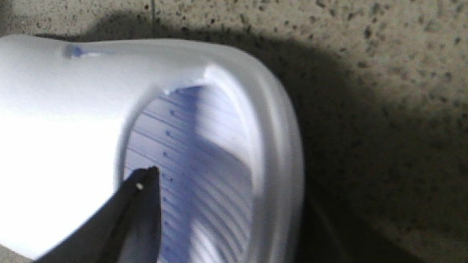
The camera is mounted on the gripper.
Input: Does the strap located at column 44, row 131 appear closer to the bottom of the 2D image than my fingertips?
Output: No
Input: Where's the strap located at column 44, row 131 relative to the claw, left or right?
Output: Left!
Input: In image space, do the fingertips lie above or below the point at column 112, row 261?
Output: Above
